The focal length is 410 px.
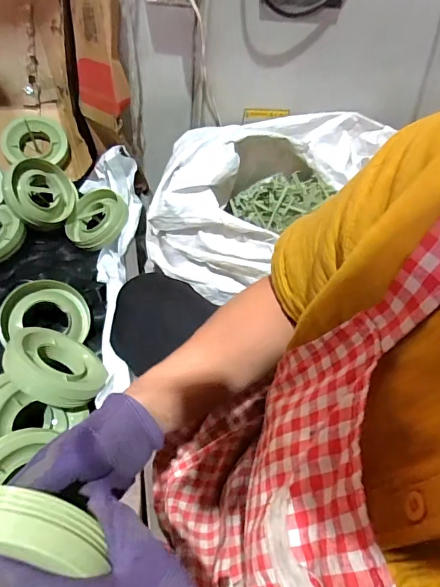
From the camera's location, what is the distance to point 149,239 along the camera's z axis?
73.1 centimetres

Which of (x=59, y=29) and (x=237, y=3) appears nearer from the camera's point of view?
(x=237, y=3)

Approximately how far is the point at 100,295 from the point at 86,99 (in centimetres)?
40.9

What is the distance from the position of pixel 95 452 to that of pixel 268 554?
0.13 meters

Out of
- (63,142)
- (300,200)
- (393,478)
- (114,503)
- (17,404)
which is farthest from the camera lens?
(63,142)

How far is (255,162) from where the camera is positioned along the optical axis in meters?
0.80

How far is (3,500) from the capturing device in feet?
0.79

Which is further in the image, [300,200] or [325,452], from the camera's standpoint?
[300,200]

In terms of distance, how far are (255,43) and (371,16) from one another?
0.720ft

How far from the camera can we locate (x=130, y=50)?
80.1cm

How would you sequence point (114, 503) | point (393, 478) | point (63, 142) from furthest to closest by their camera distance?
point (63, 142) > point (114, 503) > point (393, 478)

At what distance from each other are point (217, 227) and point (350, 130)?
0.43m

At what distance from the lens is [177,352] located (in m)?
0.36

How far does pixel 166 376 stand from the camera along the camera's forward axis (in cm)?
34.7

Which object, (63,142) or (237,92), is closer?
(237,92)

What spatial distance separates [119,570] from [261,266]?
19.38 inches

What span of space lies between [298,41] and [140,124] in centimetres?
35.5

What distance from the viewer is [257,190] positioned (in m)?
0.83

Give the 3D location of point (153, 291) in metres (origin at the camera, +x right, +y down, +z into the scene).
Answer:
(-0.096, -0.003, 0.586)

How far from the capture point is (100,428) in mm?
301

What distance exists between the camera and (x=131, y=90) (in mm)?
795

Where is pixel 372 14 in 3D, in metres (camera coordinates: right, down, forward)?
(0.284, -0.518, 0.758)

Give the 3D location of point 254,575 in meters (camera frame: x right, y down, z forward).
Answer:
(0.021, 0.172, 0.248)
